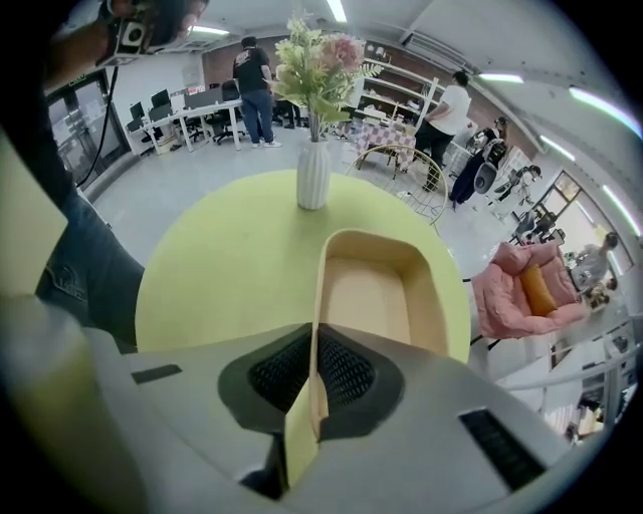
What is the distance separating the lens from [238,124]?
2778 millimetres

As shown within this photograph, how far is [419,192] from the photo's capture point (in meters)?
1.968

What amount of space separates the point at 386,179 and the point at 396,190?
0.309m

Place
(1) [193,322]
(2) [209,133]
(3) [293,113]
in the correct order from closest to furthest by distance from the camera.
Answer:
(1) [193,322] < (2) [209,133] < (3) [293,113]

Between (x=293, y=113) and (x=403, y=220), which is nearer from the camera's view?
(x=403, y=220)

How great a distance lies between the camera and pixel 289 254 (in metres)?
0.242

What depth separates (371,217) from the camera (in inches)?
12.07

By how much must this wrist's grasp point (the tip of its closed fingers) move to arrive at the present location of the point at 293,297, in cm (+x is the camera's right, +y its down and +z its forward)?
(-2.4, 1.1, 9.6)

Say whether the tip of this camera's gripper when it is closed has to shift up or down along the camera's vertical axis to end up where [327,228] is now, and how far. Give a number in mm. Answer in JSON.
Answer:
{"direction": "up", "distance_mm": 96}

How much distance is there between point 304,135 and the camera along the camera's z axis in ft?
9.155

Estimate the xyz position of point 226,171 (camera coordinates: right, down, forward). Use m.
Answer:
(-1.199, -1.070, 1.715)

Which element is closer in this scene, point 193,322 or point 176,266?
point 193,322

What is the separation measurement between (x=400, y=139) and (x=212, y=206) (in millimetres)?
2214

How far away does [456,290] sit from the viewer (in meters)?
0.222

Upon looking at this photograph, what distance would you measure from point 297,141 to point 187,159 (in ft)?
6.770

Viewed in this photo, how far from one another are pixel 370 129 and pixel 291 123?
8.347 ft

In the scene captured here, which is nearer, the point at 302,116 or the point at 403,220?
the point at 403,220

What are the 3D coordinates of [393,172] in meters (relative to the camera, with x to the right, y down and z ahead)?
(1.295, -1.340, 2.240)

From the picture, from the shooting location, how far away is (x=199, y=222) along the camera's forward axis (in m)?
0.260

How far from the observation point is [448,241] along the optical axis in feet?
4.725

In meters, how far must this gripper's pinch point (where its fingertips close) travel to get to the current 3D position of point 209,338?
0.154

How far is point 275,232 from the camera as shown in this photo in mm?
265

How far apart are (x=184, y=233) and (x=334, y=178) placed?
0.375 m

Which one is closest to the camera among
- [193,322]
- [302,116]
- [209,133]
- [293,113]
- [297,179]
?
[193,322]

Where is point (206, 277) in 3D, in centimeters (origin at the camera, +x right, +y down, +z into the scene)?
(-17.0, 4.1, 20.4)

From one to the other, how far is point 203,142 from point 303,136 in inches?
86.34

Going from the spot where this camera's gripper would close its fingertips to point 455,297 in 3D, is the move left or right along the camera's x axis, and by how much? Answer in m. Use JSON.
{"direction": "right", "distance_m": 0.259}
